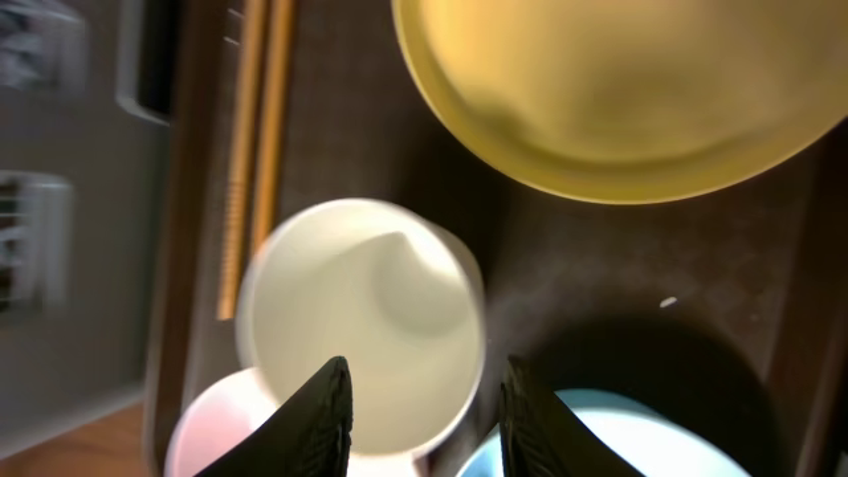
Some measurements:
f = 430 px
If the robot turned its wrist camera as little as possible so that the dark brown serving tray located at x=729, y=358 just slipped out of view, would it turn right or left?
Left.

Suppose a toy car drives from the light blue bowl located at x=667, y=451 straight to the photo's right side. Does it have to cross the middle of the photo?
No.

